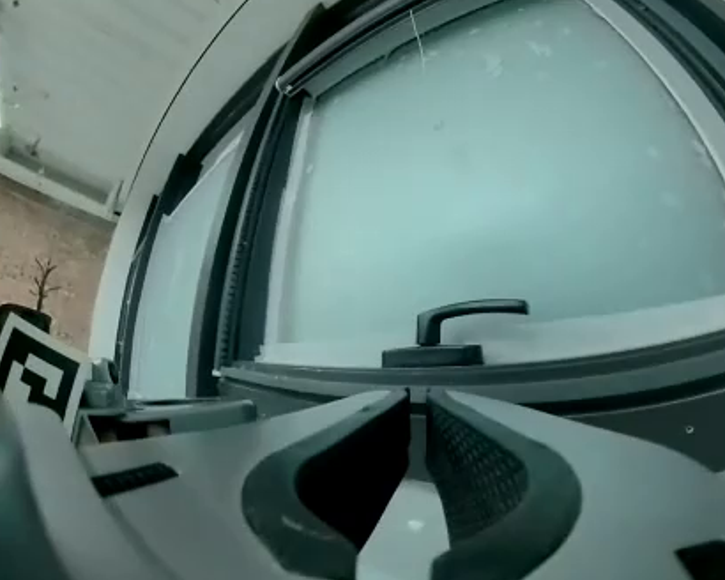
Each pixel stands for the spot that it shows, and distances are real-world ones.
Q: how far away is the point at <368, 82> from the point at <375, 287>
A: 0.526 m
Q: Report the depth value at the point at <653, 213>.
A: 0.170 m
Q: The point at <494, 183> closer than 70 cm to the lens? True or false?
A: true
